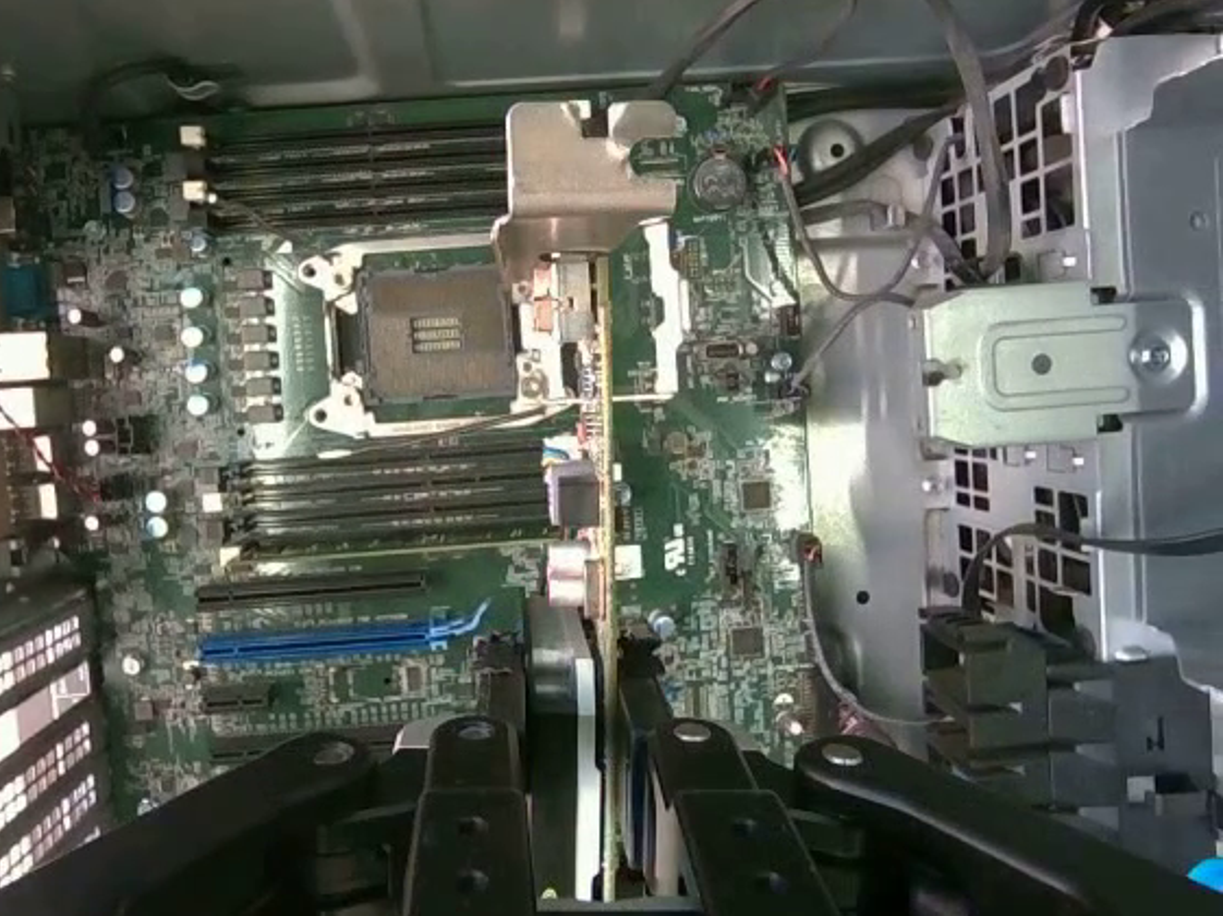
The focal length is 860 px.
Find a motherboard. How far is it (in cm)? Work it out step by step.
Pixel: (338, 443)
Endpoints: (13, 475), (800, 414)
Size in pixels = sqrt((800 - 13)^2 + (475 - 414)^2) = 789 px
Physical size: about 30.1 cm
Depth = focal length * physical size / size in pixels = 860 * 30.1 / 789 = 32.8 cm
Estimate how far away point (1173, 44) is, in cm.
26.1
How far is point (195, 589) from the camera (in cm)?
33.4
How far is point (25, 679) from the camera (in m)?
0.284
